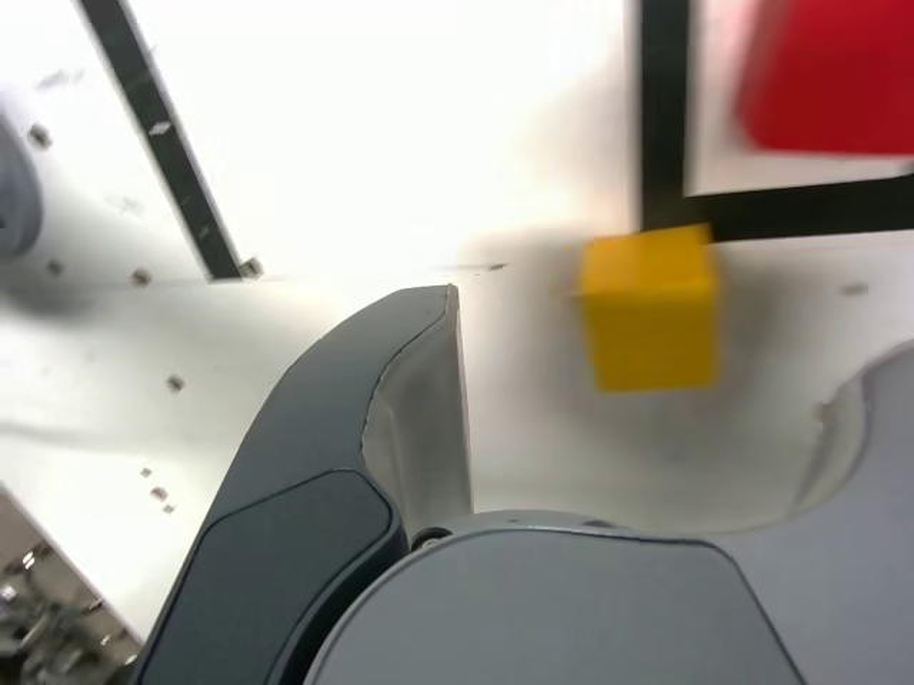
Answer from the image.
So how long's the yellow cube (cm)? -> 5.5
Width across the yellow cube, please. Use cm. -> 3.9
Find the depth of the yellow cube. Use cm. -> 16.9
